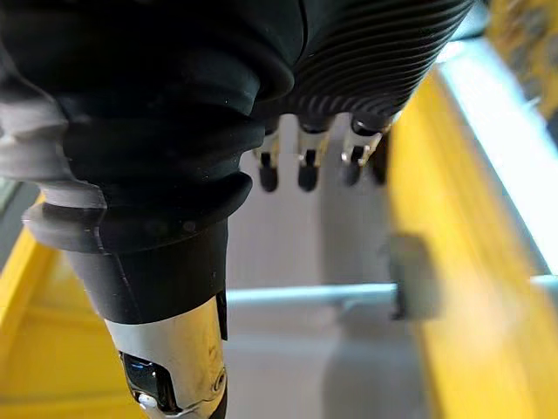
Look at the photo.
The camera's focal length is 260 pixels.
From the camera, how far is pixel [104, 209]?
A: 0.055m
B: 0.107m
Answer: A: 0.055m
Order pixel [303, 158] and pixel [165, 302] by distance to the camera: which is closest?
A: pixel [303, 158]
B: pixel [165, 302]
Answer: B: pixel [165, 302]
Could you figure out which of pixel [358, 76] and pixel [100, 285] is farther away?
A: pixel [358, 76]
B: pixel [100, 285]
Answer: A: pixel [358, 76]
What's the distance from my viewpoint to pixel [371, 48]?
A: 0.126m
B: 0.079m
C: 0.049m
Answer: B: 0.079m
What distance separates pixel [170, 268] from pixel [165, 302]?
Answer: 0.011m
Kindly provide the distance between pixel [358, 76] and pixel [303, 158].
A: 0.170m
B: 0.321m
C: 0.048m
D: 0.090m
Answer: D: 0.090m
